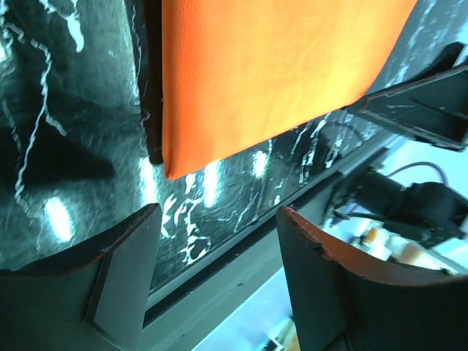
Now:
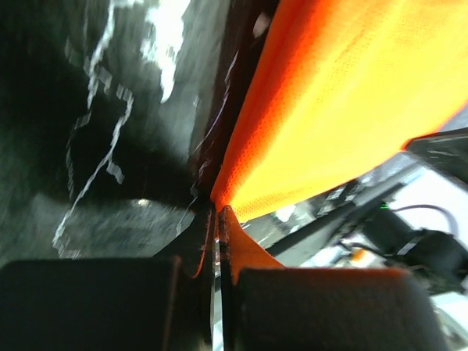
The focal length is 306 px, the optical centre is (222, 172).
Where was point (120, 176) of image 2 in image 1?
[62, 128]
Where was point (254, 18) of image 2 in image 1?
out of view
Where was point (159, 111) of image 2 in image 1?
[78, 61]
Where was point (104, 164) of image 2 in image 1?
[42, 115]
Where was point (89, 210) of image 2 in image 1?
[43, 165]
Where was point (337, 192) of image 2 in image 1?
[310, 157]
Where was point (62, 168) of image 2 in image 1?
[3, 119]
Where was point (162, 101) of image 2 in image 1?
[78, 50]
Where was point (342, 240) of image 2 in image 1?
[337, 211]
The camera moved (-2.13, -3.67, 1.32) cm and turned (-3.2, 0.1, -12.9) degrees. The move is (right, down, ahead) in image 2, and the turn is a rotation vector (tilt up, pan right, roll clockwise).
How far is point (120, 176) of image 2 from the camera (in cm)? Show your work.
Match in image 1: (62, 128)
Lens distortion: small
With the camera's turn undone = (62, 128) rotated by (3.2, -0.1, 12.9) degrees = (75, 75)
Parallax in y = 75 - 176 = -101 px
Pixels from centre = 75 - 172 = -97 px
Depth = (focal length × move down - pixels from centre × move ahead) / parallax = (306 × (-3.67) - (-97) × 1.32) / (-101) = (-1123.02 - (-128.04)) / (-101) = -994.98 / (-101) = 9.9 cm
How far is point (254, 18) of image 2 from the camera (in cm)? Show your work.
Match in image 1: out of view, so can't triangulate
Estimated depth ≈ 8.6 cm
